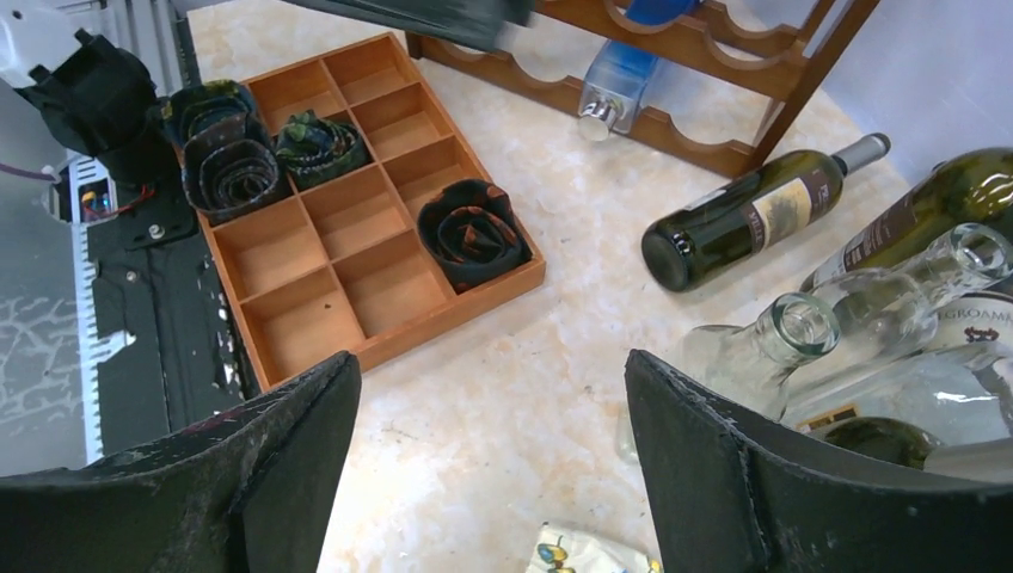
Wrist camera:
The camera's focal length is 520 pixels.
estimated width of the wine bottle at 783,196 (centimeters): 7.0
